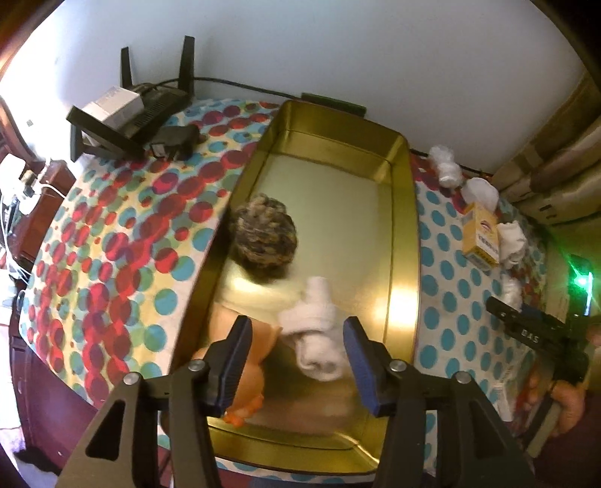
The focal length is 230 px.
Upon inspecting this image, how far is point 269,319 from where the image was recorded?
0.179m

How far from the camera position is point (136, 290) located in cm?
17.3

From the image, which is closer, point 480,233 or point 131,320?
point 131,320

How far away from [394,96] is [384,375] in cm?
34.9

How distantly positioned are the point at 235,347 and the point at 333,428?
0.132 m

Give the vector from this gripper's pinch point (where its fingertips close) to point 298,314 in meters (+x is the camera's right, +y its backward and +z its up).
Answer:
(0.001, -0.020, -0.003)

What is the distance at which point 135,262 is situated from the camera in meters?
0.182

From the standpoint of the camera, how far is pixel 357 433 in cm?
14.9

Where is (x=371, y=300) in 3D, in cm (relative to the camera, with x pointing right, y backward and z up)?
(6.7, -19.6, -3.7)

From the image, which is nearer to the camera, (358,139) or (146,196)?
(146,196)

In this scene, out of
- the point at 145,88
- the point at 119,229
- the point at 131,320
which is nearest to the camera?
the point at 131,320

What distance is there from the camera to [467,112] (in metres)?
0.222

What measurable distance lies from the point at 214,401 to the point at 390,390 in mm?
60

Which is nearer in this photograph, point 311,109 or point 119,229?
point 119,229

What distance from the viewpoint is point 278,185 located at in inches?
9.00

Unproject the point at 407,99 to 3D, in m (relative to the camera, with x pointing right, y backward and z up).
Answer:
(0.162, -0.247, 0.232)

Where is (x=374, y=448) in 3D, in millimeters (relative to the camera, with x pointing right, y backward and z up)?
(59, -124, -145)

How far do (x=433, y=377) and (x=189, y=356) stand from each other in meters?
0.151

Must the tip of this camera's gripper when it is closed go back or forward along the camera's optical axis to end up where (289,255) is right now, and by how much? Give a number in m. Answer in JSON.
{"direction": "forward", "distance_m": 0.038}

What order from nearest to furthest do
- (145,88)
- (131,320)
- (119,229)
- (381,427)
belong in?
(381,427) < (131,320) < (119,229) < (145,88)

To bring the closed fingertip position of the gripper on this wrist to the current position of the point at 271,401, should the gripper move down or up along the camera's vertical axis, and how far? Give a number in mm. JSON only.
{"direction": "down", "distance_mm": 77}

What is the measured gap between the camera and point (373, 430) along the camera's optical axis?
14.0 centimetres

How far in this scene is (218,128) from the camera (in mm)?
261

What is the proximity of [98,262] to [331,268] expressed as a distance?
0.784 feet

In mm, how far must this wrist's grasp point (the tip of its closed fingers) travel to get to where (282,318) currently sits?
28

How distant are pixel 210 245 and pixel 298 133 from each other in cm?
20.1

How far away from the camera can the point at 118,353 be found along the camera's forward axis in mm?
148
